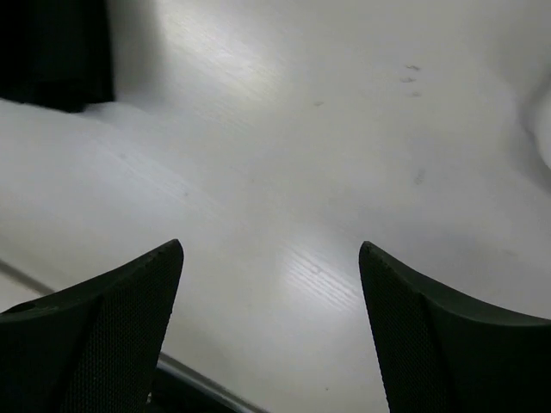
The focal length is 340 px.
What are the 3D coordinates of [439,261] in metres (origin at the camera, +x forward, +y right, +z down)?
(0.342, 0.159, 0.059)

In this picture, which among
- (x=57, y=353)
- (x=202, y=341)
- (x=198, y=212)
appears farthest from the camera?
(x=202, y=341)

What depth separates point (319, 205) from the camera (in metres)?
0.34

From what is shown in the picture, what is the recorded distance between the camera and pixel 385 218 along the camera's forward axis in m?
0.34

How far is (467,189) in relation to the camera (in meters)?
0.32

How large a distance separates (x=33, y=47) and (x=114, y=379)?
0.34 metres

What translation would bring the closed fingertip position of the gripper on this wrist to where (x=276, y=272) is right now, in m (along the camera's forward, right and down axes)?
(0.214, -0.001, 0.054)

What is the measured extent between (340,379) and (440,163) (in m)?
0.27

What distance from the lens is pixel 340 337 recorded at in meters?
0.38

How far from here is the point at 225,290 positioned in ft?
1.23

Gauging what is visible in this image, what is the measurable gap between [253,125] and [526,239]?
0.943ft

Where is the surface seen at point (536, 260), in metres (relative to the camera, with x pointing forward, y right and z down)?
(0.331, 0.251, 0.056)

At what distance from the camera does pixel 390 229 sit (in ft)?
1.11

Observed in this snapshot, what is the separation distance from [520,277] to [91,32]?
0.47 meters

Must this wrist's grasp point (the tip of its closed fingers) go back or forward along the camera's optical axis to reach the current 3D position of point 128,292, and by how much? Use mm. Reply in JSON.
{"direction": "back", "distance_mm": 52}

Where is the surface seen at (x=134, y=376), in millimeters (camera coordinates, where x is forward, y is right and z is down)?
(102, -45, 52)

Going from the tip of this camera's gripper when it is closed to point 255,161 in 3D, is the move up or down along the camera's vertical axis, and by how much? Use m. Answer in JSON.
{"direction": "up", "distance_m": 0.061}

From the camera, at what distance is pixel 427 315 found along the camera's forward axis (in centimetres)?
7.7

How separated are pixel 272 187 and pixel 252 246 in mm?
68

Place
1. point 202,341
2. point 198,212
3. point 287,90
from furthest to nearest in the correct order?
point 202,341
point 198,212
point 287,90

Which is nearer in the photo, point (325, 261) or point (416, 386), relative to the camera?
point (416, 386)

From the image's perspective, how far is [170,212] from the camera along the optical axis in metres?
0.36

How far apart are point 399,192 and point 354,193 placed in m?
0.04

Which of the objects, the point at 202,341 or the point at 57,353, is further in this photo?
the point at 202,341

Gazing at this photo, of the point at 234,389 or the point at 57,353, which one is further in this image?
the point at 234,389

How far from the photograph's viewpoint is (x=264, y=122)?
1.051ft

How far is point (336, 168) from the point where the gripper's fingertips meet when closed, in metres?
0.19
